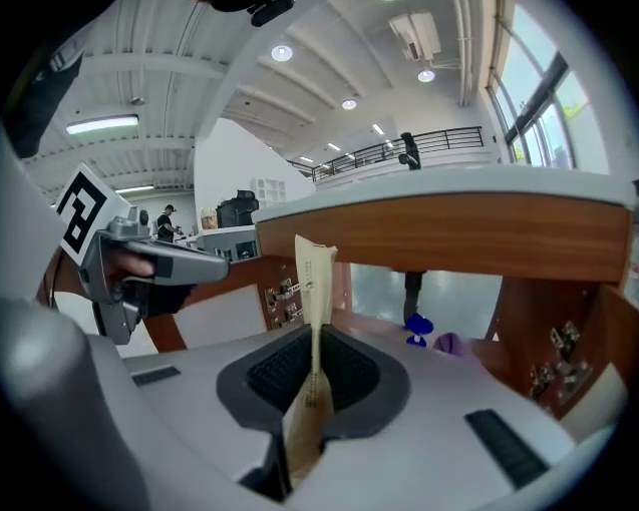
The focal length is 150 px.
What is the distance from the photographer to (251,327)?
11.56 inches

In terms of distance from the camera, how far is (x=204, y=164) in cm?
235.6

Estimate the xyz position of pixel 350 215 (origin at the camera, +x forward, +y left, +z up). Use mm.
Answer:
(173, -37, 47)

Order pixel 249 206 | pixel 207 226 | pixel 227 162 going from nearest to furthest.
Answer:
1. pixel 207 226
2. pixel 249 206
3. pixel 227 162

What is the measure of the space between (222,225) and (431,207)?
3.017m

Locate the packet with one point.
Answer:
(315, 291)

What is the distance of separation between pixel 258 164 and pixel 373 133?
18.639 ft

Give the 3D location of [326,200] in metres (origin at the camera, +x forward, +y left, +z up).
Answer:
(0.190, -0.009, 0.071)

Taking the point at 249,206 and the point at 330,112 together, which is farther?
the point at 330,112

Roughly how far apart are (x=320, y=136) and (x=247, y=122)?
3.765m

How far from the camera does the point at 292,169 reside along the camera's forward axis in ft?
15.484

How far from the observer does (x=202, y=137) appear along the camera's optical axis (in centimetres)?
194.1

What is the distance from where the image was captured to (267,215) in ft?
0.925

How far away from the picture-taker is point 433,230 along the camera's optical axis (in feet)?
0.393

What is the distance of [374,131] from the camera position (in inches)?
220.18

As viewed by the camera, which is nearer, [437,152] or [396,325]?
[396,325]

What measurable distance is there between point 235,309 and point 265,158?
16.043ft

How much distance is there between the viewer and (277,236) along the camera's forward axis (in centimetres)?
27.5
